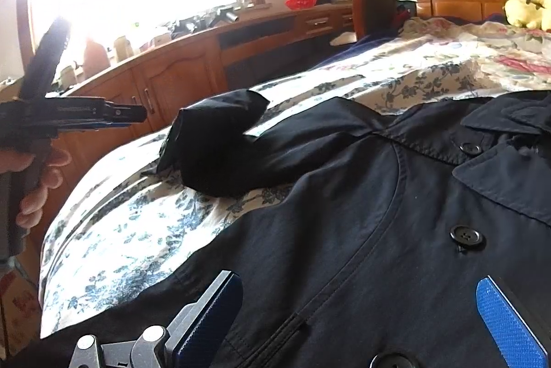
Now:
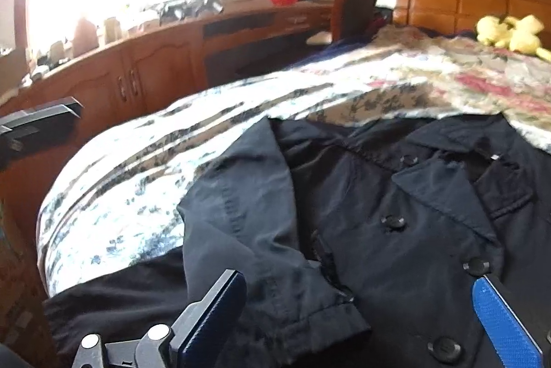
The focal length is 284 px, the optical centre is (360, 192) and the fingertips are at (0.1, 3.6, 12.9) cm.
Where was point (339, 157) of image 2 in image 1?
[378, 151]
